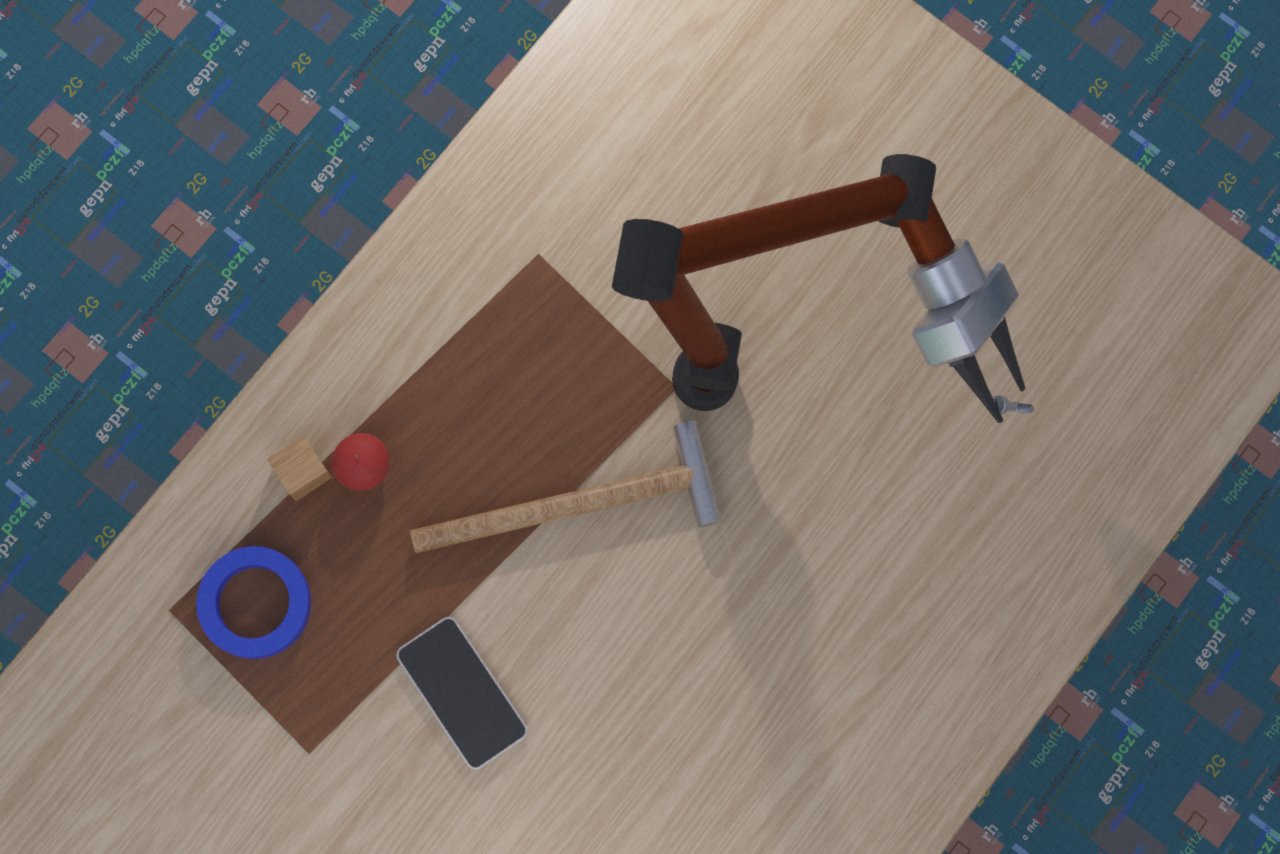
Question: Say how far the phone at (462, 693) is from the bolt at (1011, 406). Report lengths in metres.
Answer: Approximately 0.63m.

Question: Quick one: depth of the phone at (462, 693) in metres?
Answer: Approximately 2.05m.

Question: Depth estimate for the hammer at (591, 499), please. Report lengths in metres.
Answer: Approximately 2.07m.

Question: Camera-to-bolt at (1011, 406) range in metres?
Answer: Approximately 1.98m.

Question: In this picture, how far from the camera is the spot at (560, 598) in metres?
Answer: Approximately 2.08m.

